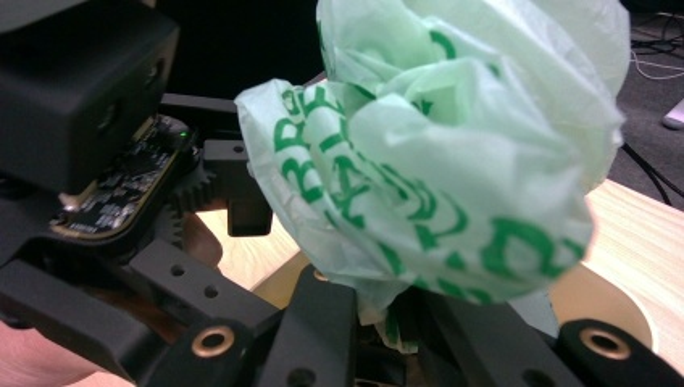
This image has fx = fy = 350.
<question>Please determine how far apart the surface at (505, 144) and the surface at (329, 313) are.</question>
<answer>About 42 mm.</answer>
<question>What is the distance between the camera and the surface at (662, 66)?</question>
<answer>About 1562 mm.</answer>
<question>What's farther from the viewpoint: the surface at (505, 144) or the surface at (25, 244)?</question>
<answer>The surface at (25, 244).</answer>
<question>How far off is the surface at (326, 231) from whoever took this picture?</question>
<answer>About 72 mm.</answer>
